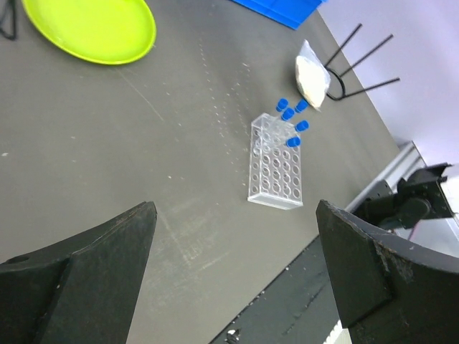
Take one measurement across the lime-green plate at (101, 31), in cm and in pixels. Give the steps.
Actual size ≈ 13.8 cm
Edge pixels: (40, 32), (155, 32)
Size in the image = 155 − 40 = 115 px
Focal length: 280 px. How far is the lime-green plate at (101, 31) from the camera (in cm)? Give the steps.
Distance from the camera = focal length × actual size ÷ size in the image = 280 × 13.8 ÷ 115 = 33.6 cm
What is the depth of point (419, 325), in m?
0.067
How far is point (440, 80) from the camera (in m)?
0.621
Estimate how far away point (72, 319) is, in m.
0.077
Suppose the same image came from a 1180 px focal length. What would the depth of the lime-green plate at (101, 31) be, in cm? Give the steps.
Distance from the camera = focal length × actual size ÷ size in the image = 1180 × 13.8 ÷ 115 = 141.6 cm
